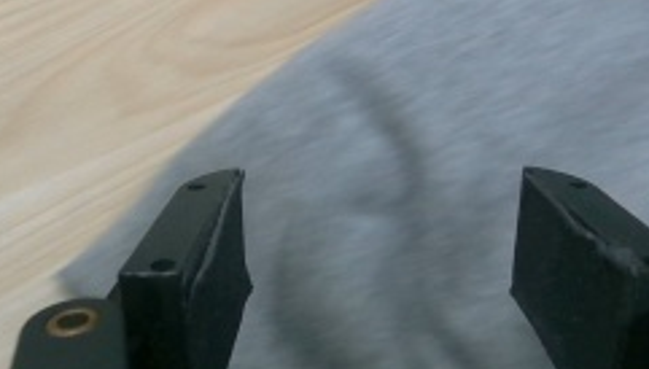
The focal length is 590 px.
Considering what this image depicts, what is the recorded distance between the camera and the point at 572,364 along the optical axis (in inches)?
3.07

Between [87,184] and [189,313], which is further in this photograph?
[87,184]

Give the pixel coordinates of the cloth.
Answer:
[521, 90]

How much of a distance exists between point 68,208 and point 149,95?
4.2 cm

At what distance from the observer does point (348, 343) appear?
12.3 cm

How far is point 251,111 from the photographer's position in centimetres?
14.5

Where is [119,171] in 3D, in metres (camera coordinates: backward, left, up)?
(-0.159, 0.055, 0.004)

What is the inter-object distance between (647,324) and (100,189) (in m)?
0.132

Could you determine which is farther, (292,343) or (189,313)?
(292,343)

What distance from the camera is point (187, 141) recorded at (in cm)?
16.6

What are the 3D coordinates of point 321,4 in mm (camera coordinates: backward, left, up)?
(-203, 1, 63)

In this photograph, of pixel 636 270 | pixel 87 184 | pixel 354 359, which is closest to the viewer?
pixel 636 270

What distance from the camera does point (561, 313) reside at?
0.265 feet

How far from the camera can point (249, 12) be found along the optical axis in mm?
198

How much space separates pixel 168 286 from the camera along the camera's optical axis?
0.069 m

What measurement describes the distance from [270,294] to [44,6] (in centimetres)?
13.3

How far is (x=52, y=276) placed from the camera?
142 millimetres
